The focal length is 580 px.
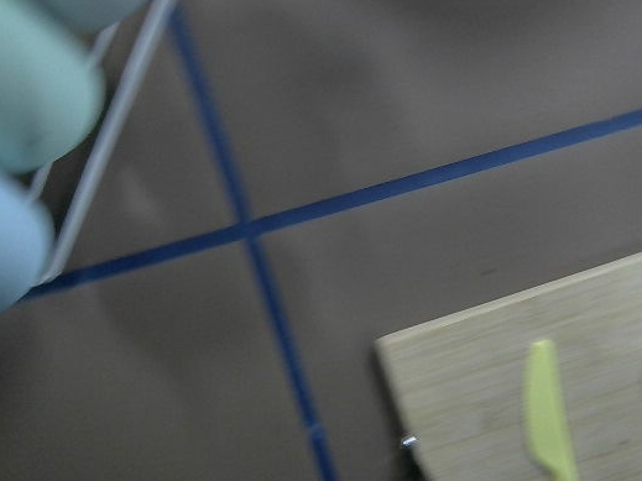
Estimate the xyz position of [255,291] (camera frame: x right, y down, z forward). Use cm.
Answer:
(-4.0, 3.1, 35.6)

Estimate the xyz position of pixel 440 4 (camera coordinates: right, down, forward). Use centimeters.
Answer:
(7.3, -14.3, 34.8)

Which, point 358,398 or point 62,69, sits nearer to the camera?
point 62,69

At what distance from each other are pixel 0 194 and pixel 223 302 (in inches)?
5.69

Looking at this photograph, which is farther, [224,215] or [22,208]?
[224,215]

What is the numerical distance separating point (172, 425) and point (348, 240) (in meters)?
0.158

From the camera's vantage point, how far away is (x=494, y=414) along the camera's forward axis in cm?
34.0

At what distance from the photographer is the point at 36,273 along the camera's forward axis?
268 mm

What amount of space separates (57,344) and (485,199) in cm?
27.7

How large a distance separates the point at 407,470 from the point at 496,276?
0.438 feet

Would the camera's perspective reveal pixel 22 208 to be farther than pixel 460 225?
No

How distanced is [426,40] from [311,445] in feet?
0.852

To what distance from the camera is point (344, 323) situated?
0.356m

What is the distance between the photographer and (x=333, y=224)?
13.94 inches

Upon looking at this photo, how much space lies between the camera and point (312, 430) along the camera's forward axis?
1.174ft

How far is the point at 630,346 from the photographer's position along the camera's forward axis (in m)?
0.339

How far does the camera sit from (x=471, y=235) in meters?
0.353

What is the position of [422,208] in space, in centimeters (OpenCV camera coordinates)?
(6.3, -2.0, 35.3)

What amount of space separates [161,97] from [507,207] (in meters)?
0.221

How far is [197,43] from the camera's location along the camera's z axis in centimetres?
35.2

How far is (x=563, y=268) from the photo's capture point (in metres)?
0.352
